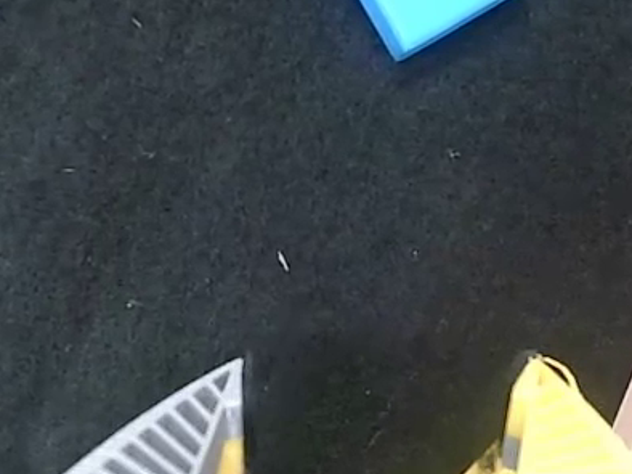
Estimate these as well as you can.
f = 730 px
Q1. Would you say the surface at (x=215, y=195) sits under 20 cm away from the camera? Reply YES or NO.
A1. YES.

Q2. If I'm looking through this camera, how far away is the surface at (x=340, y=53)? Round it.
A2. The surface at (x=340, y=53) has a depth from the camera of 15 cm.

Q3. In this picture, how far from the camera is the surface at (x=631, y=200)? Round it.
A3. The surface at (x=631, y=200) sits 16 cm from the camera.

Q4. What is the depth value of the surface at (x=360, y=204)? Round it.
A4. The z-distance from the camera to the surface at (x=360, y=204) is 15 cm.

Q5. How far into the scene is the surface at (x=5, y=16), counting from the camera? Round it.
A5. The distance from the camera to the surface at (x=5, y=16) is 14 cm.

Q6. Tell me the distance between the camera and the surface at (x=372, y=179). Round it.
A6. The distance between the lens and the surface at (x=372, y=179) is 15 cm.

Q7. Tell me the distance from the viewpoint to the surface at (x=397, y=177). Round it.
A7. The camera is separated from the surface at (x=397, y=177) by 15 cm.

